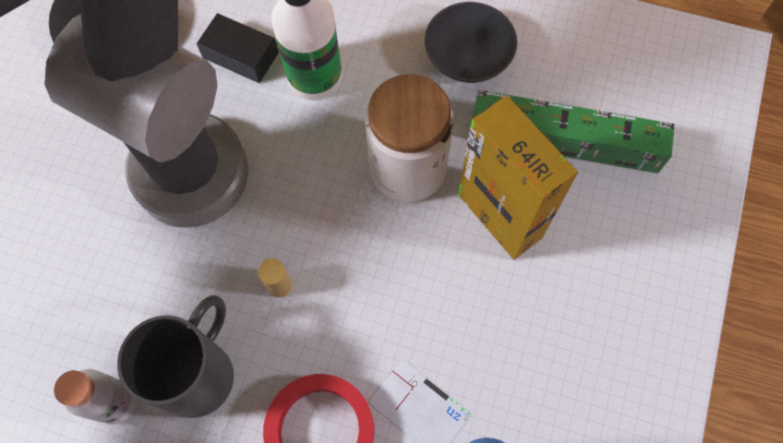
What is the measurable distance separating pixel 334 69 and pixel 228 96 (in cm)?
13.1

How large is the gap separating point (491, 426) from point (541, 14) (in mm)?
478

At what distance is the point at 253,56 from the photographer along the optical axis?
849mm

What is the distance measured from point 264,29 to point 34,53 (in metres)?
0.268

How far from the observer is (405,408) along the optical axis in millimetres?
748

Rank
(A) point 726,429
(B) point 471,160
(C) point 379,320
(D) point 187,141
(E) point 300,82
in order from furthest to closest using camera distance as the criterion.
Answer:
(A) point 726,429
(E) point 300,82
(C) point 379,320
(B) point 471,160
(D) point 187,141

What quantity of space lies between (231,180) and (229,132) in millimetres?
56

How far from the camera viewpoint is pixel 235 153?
0.806m

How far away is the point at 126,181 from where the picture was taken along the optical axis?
80.0 cm

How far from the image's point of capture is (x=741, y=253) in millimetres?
1535

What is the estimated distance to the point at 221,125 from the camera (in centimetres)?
81.7

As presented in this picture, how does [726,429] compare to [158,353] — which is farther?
[726,429]

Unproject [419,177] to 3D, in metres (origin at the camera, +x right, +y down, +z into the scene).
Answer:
(0.028, -0.043, 0.758)

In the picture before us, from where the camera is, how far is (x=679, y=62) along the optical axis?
87.7 cm

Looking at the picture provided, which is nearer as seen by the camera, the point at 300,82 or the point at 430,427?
the point at 430,427

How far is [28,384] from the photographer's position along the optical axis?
761mm

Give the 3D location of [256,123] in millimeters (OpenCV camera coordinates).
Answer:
(-151, -110, 857)

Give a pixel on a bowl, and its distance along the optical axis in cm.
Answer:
(471, 41), 88.5 cm
